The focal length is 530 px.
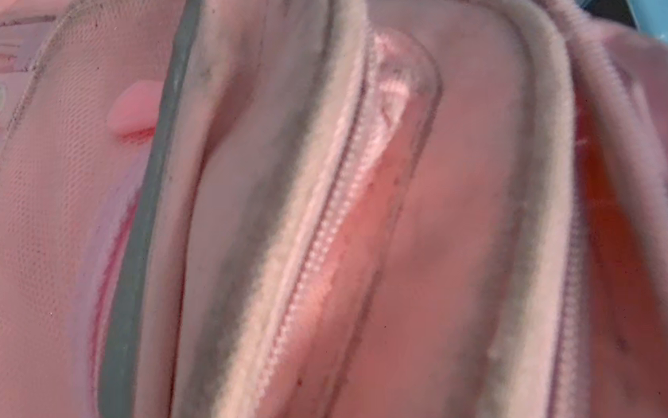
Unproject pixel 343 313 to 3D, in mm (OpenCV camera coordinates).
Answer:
(1, 16, 89)

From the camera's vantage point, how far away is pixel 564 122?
9.3cm

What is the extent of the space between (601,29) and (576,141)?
0.028 meters

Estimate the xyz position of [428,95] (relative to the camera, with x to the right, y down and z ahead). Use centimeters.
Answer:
(1.4, -1.7, 10.1)

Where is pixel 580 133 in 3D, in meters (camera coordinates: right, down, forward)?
(0.035, -0.010, 0.098)

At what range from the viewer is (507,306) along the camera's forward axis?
0.084 meters

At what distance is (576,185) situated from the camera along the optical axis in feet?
0.308

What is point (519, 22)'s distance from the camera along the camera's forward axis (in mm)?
103

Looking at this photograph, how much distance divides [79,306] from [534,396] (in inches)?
4.61

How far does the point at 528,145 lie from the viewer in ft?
0.301

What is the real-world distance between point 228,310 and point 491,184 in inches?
1.70

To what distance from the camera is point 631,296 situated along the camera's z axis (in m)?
0.091

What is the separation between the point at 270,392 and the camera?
0.270 ft

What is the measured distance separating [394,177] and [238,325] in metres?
0.037

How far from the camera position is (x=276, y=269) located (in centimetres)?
7.9

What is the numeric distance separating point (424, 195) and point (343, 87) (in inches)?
0.83

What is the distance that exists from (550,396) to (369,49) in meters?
0.055

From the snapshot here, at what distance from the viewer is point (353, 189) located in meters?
0.091
